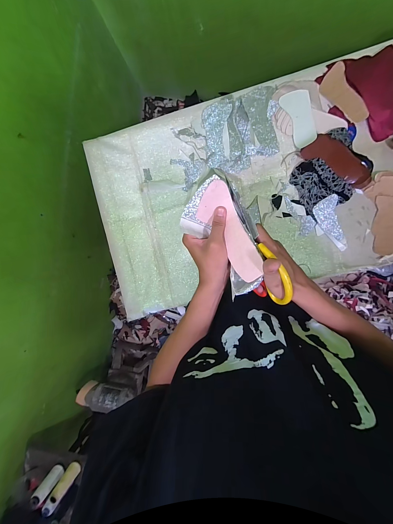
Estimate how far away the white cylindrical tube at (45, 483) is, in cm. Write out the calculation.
Endpoints: (62, 465), (31, 506)
Real size ≈ 18.2 cm
Apparent size = √((62 − 31)² + (506 − 465)²) = 51 px
Focal length ≈ 220 px
Distance = focal length × real size / apparent size = 220 × 18.2 / 51 = 78.5 cm
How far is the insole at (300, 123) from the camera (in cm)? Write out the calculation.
Endpoints: (291, 91), (311, 143)
Real size ≈ 15.8 cm
Apparent size = √((311 − 291)² + (143 − 91)²) = 56 px
Distance = focal length × real size / apparent size = 220 × 15.8 / 56 = 62.1 cm
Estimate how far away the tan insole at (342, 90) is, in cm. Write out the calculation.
Endpoints: (333, 65), (362, 122)
Real size ≈ 17.9 cm
Apparent size = √((362 − 333)² + (122 − 65)²) = 64 px
Distance = focal length × real size / apparent size = 220 × 17.9 / 64 = 61.5 cm
